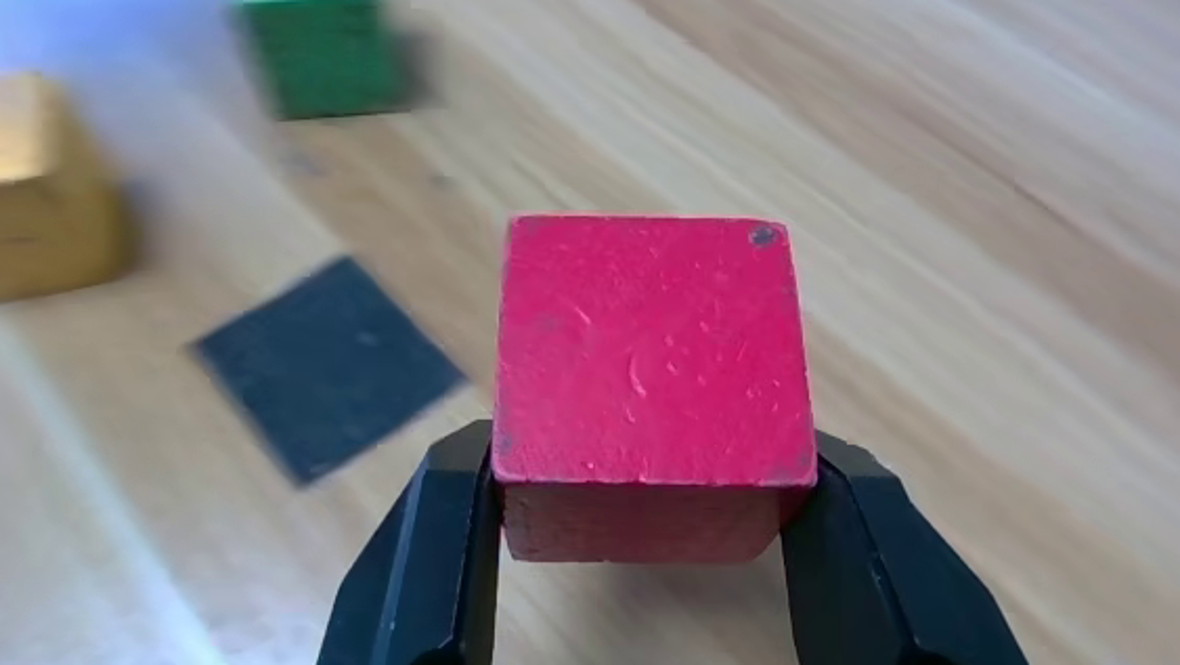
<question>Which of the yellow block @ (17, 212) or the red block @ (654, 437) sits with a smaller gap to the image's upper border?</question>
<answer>The yellow block</answer>
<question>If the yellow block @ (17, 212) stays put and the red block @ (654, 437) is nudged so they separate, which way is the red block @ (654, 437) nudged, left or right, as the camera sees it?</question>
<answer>Right</answer>
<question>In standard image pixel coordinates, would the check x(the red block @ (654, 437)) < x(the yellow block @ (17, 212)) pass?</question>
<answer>No</answer>
